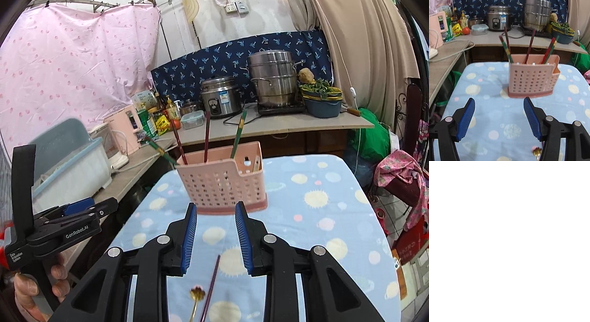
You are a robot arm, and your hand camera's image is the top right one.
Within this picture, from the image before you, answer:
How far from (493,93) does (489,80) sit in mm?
77

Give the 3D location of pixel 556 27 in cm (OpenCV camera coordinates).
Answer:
(42.6, -45.4, 74.0)

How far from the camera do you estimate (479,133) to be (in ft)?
0.866

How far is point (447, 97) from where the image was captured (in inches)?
22.86

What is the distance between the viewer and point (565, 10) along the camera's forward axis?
35.13 inches

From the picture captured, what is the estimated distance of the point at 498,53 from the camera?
848 mm

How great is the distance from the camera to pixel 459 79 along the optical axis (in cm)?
43.6

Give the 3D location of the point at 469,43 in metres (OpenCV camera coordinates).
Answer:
(-0.277, -0.258, 0.636)

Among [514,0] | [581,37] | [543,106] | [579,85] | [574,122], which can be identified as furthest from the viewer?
[581,37]

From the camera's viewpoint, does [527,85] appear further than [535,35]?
No

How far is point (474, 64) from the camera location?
538 millimetres

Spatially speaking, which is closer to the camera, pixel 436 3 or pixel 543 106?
pixel 543 106

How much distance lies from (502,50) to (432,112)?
2.289 feet

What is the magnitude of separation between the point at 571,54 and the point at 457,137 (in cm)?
110.5

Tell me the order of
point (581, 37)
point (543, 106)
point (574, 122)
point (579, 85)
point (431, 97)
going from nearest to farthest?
point (574, 122) < point (431, 97) < point (543, 106) < point (579, 85) < point (581, 37)

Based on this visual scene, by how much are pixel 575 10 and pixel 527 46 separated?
912 millimetres

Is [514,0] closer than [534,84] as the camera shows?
No

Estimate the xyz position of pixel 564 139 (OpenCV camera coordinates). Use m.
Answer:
(0.180, 0.190, 0.251)

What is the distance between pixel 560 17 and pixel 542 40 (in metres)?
0.553

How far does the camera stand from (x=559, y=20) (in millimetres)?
970

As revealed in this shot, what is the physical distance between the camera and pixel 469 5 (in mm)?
908

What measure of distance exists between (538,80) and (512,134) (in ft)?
0.621

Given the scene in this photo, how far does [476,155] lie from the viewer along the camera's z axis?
0.696 ft
